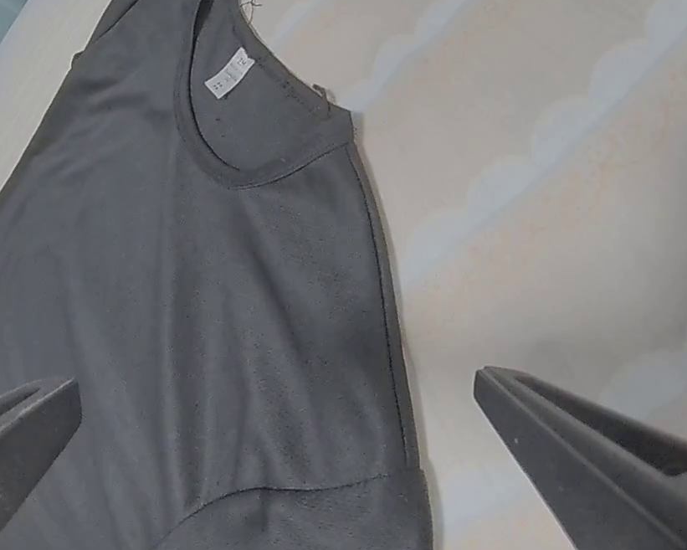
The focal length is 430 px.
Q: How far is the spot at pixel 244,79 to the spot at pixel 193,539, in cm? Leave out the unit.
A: 23
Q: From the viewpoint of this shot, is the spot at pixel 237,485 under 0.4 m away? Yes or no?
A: yes
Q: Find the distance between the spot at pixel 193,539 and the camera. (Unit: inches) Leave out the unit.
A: 7
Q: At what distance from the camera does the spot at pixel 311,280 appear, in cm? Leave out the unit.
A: 17
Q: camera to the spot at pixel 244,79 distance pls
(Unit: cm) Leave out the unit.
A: 22
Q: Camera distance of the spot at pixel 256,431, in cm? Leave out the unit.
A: 17
